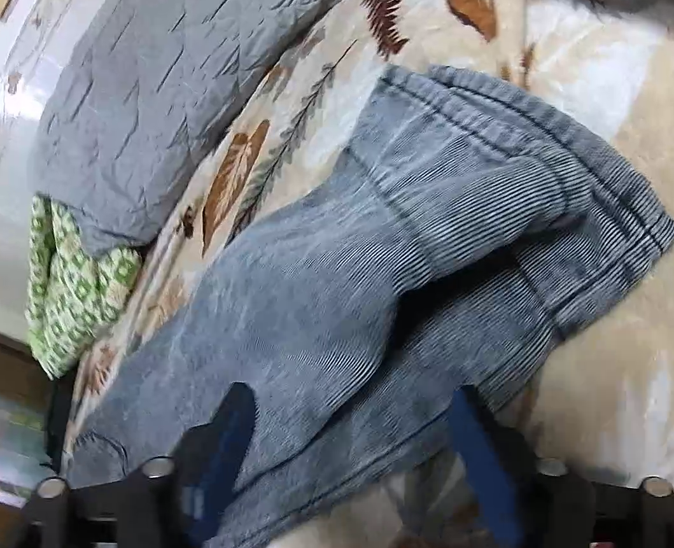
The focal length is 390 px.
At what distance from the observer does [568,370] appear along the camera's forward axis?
0.370 ft

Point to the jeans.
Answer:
(341,296)

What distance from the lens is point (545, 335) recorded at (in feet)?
0.391

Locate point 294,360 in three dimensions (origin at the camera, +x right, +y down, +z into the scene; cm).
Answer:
(-1.9, 3.9, 17.2)

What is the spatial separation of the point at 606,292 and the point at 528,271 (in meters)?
0.030

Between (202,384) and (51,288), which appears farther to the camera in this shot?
(51,288)

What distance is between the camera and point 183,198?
24.05 inches

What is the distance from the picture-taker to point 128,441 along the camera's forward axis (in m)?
0.302

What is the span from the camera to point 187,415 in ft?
0.837

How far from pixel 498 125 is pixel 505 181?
0.044 m

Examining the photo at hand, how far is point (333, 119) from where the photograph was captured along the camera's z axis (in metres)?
0.319

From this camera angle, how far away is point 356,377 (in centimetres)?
14.6

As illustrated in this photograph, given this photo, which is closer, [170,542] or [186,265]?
[170,542]

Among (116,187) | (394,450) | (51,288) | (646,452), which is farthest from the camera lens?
(51,288)

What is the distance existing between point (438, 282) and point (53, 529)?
0.464 ft

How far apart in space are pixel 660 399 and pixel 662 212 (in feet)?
0.205

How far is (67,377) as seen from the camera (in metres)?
0.752

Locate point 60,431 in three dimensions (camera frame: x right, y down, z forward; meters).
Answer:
(-0.649, 0.360, 0.694)
